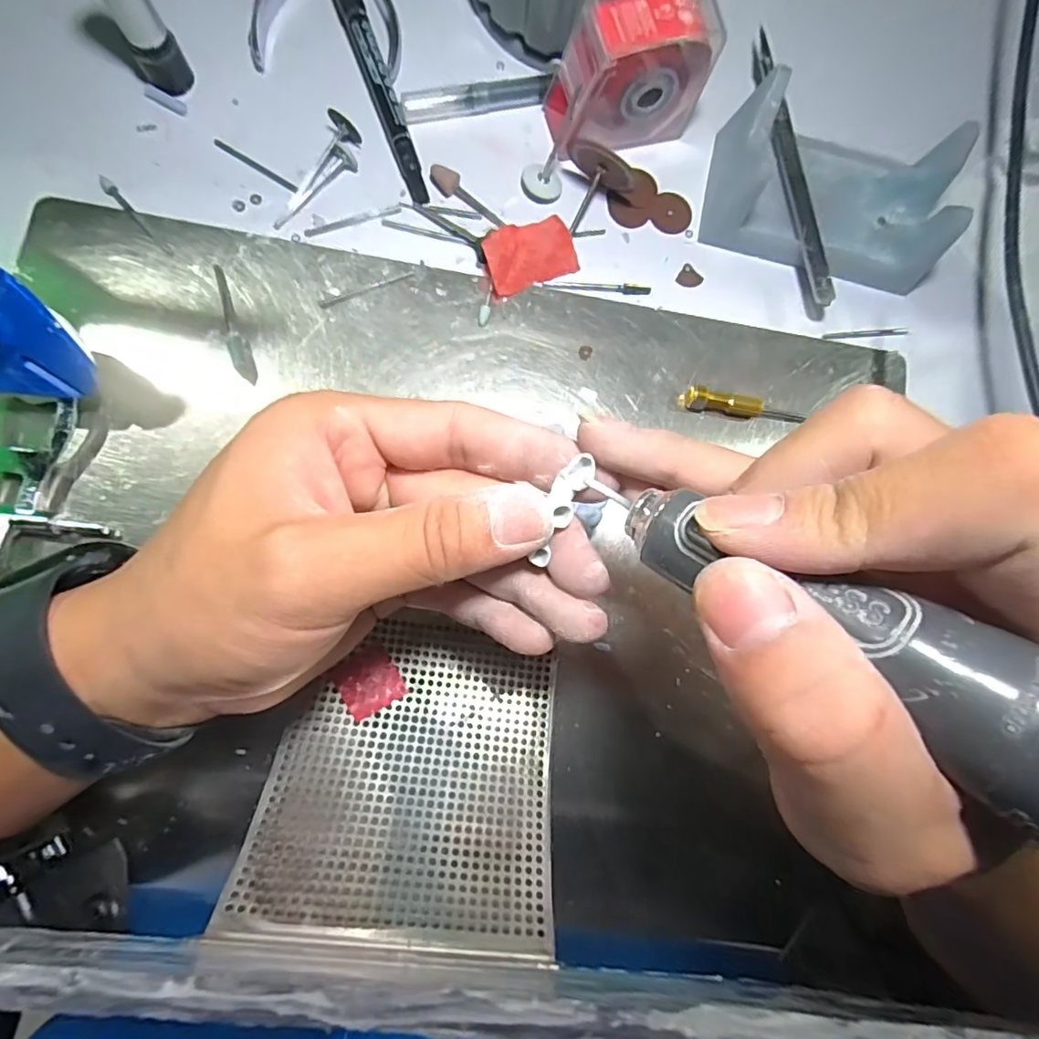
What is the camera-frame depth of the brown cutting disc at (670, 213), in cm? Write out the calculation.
Edges: (649, 213), (692, 213)
Physical size across the view ≈ 2.0 cm
Apparent size = 692 - 649 = 43 px
Focal length ≈ 540 px
Depth = focal length * physical size / apparent size = 540 * 2.0 / 43 = 25.1 cm
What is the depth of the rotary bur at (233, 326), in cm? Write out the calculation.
Edges: (212, 265), (252, 385)
Physical size across the view ≈ 5.3 cm
Apparent size = sqrt((252 - 212)^2 + (385 - 265)^2) = 126 px
Depth = focal length * physical size / apparent size = 540 * 5.3 / 126 = 22.7 cm
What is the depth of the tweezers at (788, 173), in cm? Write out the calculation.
Edges: (758, 33), (823, 314)
Physical size across the view ≈ 13.7 cm
Apparent size = sqrt((823 - 758)^2 + (314 - 33)^2) = 288 px
Depth = focal length * physical size / apparent size = 540 * 13.7 / 288 = 25.7 cm
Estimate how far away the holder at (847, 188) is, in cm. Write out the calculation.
Edges: (712, 146), (972, 215)
Physical size across the view ≈ 12.2 cm
Apparent size = sqrt((972 - 712)^2 + (215 - 146)^2) = 269 px
Depth = focal length * physical size / apparent size = 540 * 12.2 / 269 = 24.5 cm
